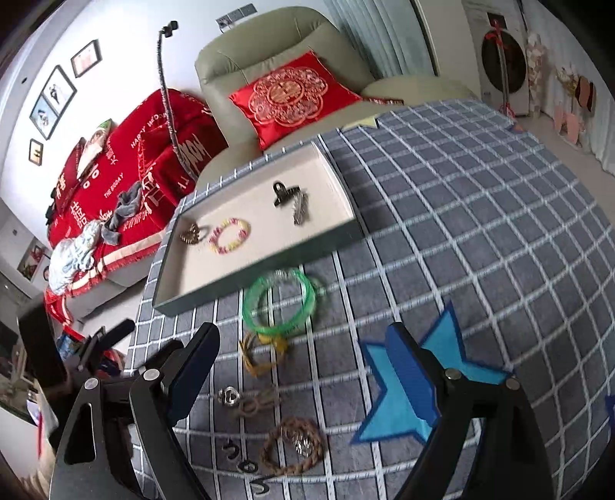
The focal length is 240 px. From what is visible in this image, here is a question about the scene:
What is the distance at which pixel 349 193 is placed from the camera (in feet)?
0.96

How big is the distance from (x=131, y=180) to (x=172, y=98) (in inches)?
25.23

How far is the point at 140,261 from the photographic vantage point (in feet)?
3.72

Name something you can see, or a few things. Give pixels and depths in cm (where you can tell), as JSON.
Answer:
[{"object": "braided brown bracelet", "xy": [294, 446]}, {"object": "shallow cream tray", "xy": [173, 285], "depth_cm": 33.6}, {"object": "brown bead bracelet", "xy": [192, 234]}, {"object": "red cushion", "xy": [296, 94], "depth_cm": 71.6}]

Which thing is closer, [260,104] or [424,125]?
[424,125]

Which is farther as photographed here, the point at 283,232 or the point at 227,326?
the point at 283,232

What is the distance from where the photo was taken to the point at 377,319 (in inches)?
7.52

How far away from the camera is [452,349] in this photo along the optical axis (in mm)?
148

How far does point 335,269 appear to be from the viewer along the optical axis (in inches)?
9.36

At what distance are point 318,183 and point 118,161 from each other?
170.6 centimetres

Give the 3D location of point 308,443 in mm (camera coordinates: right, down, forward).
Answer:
(6, 145, 149)

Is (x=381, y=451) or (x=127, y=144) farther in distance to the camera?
(x=127, y=144)

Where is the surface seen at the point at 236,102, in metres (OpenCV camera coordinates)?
(-0.274, -0.685, 0.818)

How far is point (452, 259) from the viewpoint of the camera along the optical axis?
0.19 metres

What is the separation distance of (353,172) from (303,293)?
0.627 feet

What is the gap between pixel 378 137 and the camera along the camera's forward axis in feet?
1.13

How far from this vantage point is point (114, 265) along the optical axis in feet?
3.58

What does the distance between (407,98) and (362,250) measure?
0.65m
